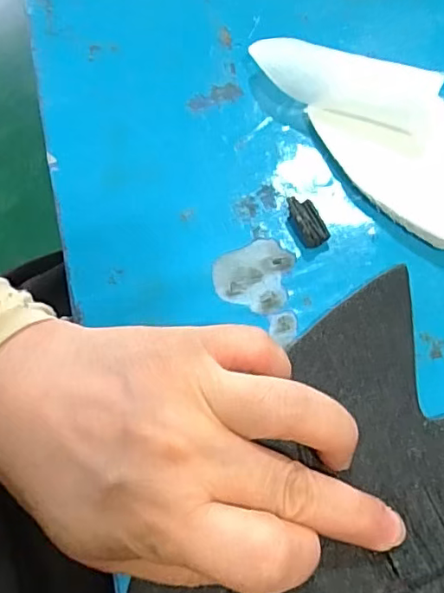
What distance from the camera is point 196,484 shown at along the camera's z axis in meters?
0.18

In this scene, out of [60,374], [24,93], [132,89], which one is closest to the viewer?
[60,374]

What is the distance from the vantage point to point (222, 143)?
0.27 meters

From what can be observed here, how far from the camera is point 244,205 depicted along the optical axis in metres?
0.26

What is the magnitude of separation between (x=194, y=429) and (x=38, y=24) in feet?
0.84

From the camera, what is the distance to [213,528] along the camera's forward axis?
17.3 cm

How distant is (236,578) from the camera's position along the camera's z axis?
16.9cm

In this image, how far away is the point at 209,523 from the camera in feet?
0.57

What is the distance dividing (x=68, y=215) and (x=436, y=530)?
0.679ft

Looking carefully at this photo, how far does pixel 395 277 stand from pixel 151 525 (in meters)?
0.14

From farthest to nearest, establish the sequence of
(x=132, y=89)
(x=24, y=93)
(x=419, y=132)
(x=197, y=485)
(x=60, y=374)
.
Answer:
(x=24, y=93)
(x=132, y=89)
(x=419, y=132)
(x=60, y=374)
(x=197, y=485)

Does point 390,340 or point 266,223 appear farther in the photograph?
point 266,223

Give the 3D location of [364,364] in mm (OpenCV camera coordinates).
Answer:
(58, 27, 223)

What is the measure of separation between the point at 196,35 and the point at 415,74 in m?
0.12

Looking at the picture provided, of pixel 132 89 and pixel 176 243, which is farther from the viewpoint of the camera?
pixel 132 89

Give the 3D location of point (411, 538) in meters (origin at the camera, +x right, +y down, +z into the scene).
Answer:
(0.068, 0.086, 0.204)

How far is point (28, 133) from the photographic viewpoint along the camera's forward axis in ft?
4.27

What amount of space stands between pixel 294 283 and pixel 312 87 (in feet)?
0.32

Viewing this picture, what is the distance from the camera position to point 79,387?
199 mm

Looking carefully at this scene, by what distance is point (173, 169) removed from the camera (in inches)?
10.74

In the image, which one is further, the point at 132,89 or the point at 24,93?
the point at 24,93

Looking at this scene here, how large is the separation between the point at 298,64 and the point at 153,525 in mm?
209

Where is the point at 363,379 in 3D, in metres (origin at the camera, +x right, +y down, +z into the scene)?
(0.056, 0.033, 0.222)
